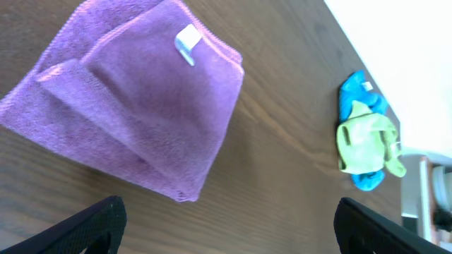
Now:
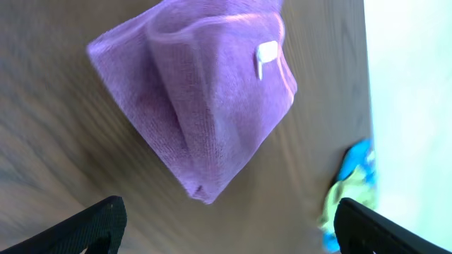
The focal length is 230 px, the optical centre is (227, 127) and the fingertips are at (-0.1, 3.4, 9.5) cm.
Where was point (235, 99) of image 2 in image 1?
[177, 95]
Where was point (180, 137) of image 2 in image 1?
[132, 154]
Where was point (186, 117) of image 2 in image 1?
[117, 135]
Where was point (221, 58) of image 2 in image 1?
[141, 65]
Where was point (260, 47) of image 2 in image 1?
[178, 36]
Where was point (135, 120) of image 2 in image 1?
[77, 157]
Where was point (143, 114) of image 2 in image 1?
[80, 149]
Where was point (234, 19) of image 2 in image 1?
[132, 23]
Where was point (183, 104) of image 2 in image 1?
[106, 124]
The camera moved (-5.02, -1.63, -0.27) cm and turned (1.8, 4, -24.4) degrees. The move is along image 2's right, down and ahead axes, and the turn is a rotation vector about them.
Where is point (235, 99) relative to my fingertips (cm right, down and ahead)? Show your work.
Match in image 1: (177, 95)
Lens distortion: small
Corrected for the turn = (177, 95) rotated by (-1.8, -4, 24.4) degrees = (177, 80)
Parallax in x = 177 - 235 = -58 px
Pixels from centre = 177 - 227 = -50 px
Depth = (focal length · move right - pixels from centre · move ahead) / parallax = (230 · (-5.02) - (-50) · (-0.27)) / (-58) = (-1154.6 - 13.5) / (-58) = -1168.1 / (-58) = 20.1 cm
Right of the camera = (x - centre x) · depth / focal length = (235 - 227) · 20.1 / 230 = 0.7 cm
Down from the camera = (y - centre y) · depth / focal length = (99 - 127) · 20.1 / 230 = -2.4 cm
Offset = (right, down, depth) - fingertips = (0.7, -2.4, 20.1) - (-0.1, 3.4, 9.5) = (0.8, -5.8, 10.6) cm
Between the fingers? no
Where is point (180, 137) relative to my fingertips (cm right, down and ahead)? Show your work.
Match in image 1: (132, 154)
Lens distortion: small
Corrected for the turn = (132, 154) rotated by (-1.8, -4, 24.4) degrees = (109, 116)
Parallax in x = 109 - 180 = -71 px
Pixels from centre = 109 - 227 = -118 px
Depth = (focal length · move right - pixels from centre · move ahead) / parallax = (230 · (-5.02) - (-118) · (-0.27)) / (-71) = (-1154.6 - 31.86) / (-71) = -1186.46 / (-71) = 16.7 cm
Right of the camera = (x - centre x) · depth / focal length = (180 - 227) · 16.7 / 230 = -3.4 cm
Down from the camera = (y - centre y) · depth / focal length = (137 - 127) · 16.7 / 230 = 0.7 cm
Offset = (right, down, depth) - fingertips = (-3.4, 0.7, 16.7) - (-0.1, 3.4, 9.5) = (-3.3, -2.7, 7.2) cm
Between the fingers? no
